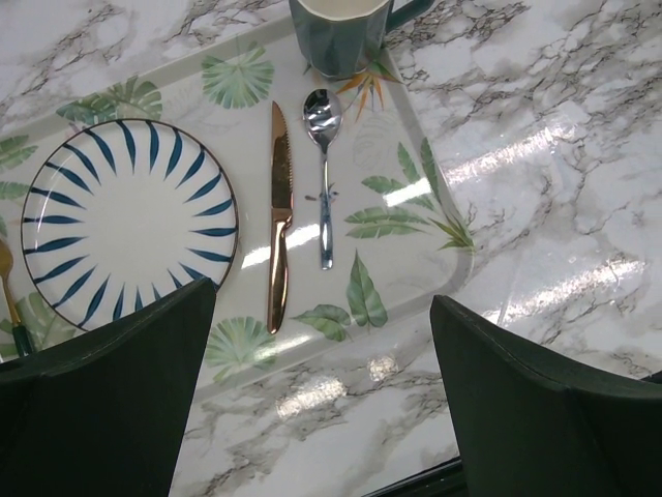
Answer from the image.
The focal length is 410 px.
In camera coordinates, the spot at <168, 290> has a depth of 38 cm.
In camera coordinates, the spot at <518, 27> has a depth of 40 cm.
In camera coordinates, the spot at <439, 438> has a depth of 38 cm.
